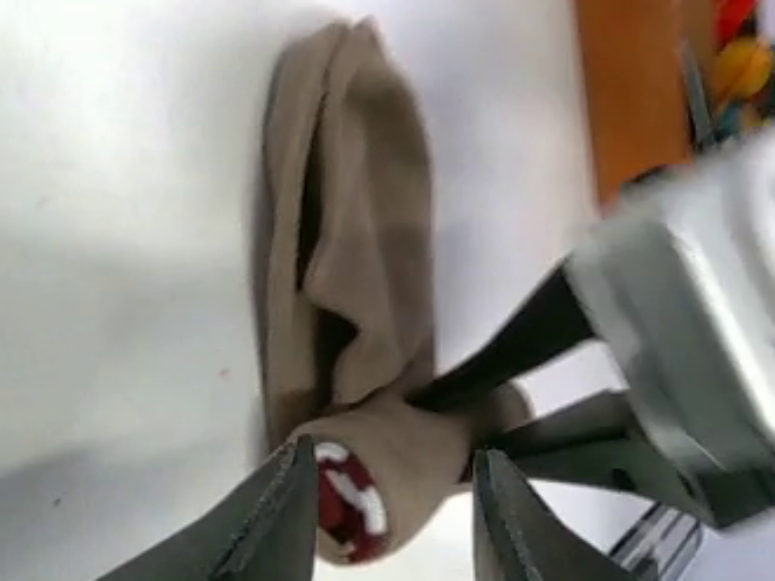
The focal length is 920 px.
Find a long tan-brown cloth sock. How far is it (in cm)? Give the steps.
Position in the image: (347, 315)
Endpoints: (274, 83), (430, 515)
Apparent size = sqrt((430 - 274)**2 + (515 - 83)**2) = 459 px
Actual size ~ 12.0 cm
Depth = focal length * actual size / apparent size = 920 * 12.0 / 459 = 24.1 cm
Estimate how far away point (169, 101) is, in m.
0.205
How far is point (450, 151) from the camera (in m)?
0.330
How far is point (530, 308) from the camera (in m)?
0.226
